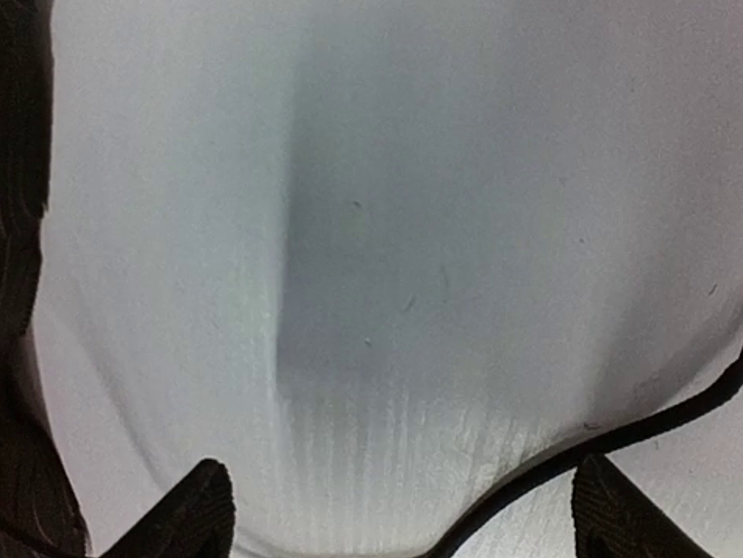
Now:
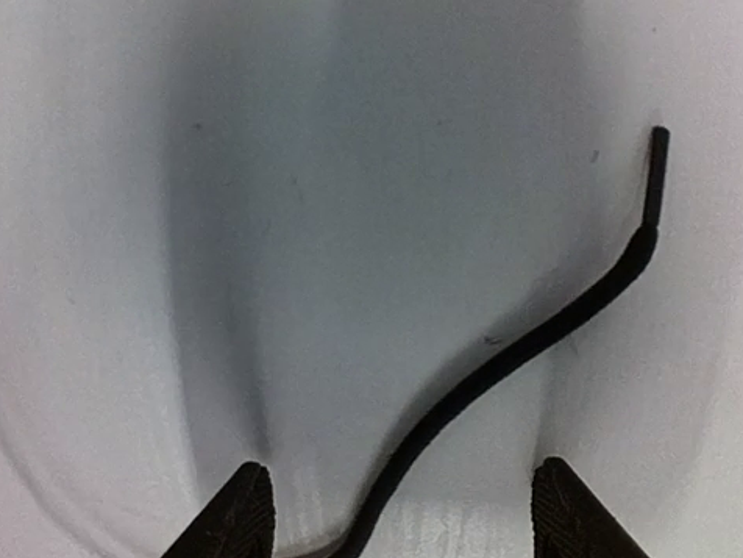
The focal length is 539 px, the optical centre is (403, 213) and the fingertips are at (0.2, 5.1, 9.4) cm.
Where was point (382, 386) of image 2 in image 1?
[489, 445]
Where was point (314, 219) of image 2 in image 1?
[455, 303]
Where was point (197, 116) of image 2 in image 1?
[355, 196]
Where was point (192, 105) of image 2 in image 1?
[352, 184]
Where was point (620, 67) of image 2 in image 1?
out of view
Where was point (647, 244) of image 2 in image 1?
[737, 378]
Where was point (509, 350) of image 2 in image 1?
[603, 437]
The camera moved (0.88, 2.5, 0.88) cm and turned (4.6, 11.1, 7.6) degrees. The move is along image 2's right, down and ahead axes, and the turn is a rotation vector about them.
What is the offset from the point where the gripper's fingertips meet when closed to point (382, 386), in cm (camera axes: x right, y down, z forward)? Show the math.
Same point in image 1: (489, 445)
Lens distortion: too large to triangulate
Depth ≈ 9.7 cm
Right of the camera = (x - centre x) * depth / focal length = (382 - 403) * 9.7 / 539 = -0.4 cm
Down from the camera = (y - centre y) * depth / focal length = (386 - 213) * 9.7 / 539 = 3.1 cm
From the fingertips = (right, down, depth) - fingertips = (-0.4, 3.1, 9.7) - (0.2, 5.1, 9.4) = (-0.6, -2.0, 0.3) cm
Between the fingers? maybe
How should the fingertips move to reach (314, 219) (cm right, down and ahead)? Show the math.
Same point in image 1: (455, 303)
Lens distortion: small
With the camera's turn undone = (455, 303) rotated by (-4.6, -11.1, -7.6) degrees = (365, 347)
Disparity in y = 347 - 219 = 128 px
Pixels from centre = 347 - 213 = 134 px
Depth = (focal length * move down - pixels from centre * move ahead) / disparity = (539 * 2.5 - 134 * 0.88) / 128 = (1347.5 - 117.92) / 128 = 1229.58 / 128 = 9.6 cm
Right of the camera = (x - centre x) * depth / focal length = (314 - 403) * 9.6 / 539 = -1.6 cm
Down from the camera = (y - centre y) * depth / focal length = (219 - 213) * 9.6 / 539 = 0.1 cm
From the fingertips = (right, down, depth) - fingertips = (-1.6, 0.1, 9.6) - (0.2, 5.1, 9.4) = (-1.8, -5.0, 0.2) cm
Between the fingers? no
